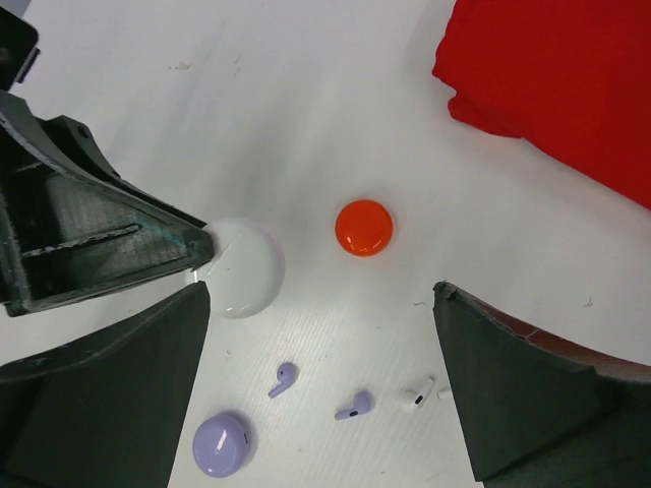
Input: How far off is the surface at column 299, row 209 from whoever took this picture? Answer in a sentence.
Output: From the lens, the surface at column 299, row 209 is about 0.369 m away.
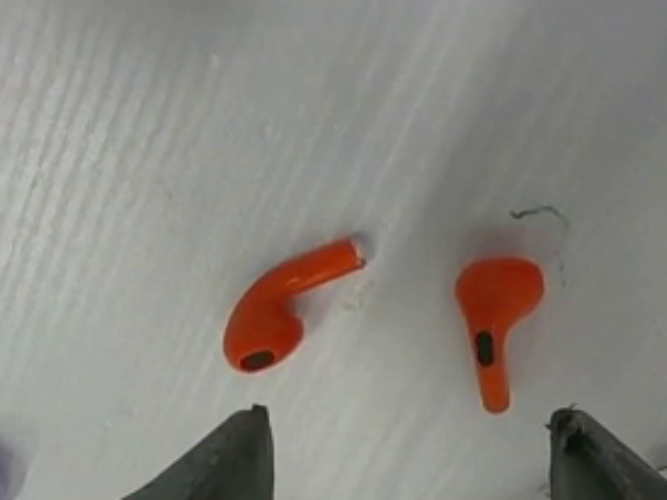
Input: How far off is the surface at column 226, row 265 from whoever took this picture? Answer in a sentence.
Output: From the lens, the surface at column 226, row 265 is about 0.183 m away.
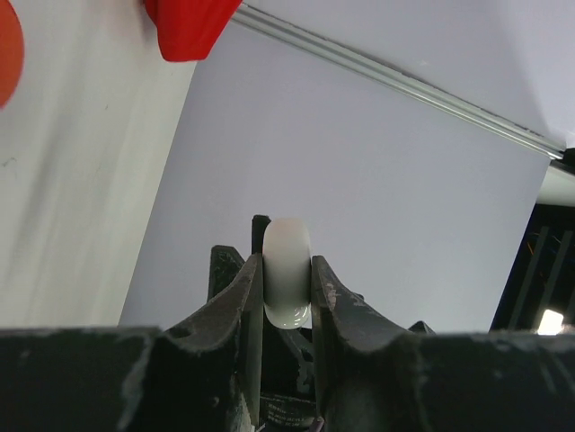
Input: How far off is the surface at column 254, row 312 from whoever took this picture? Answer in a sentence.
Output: From the lens, the surface at column 254, row 312 is about 0.087 m away.
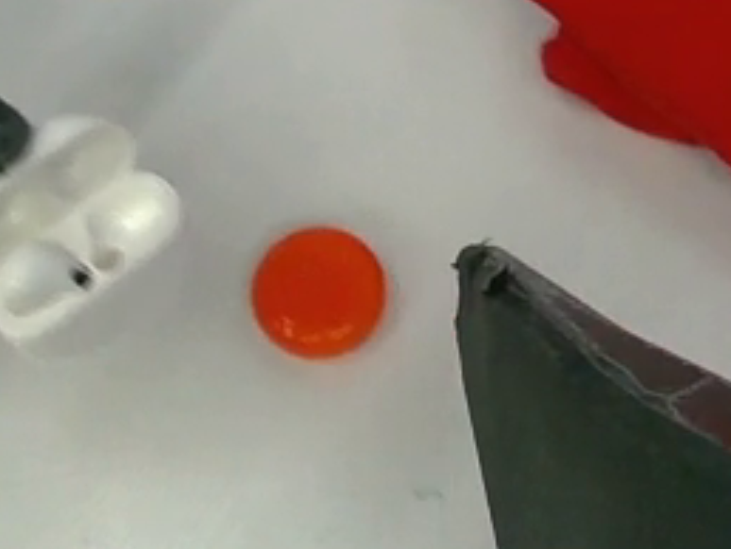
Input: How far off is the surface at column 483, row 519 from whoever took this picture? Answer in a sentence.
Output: From the lens, the surface at column 483, row 519 is about 0.384 m away.
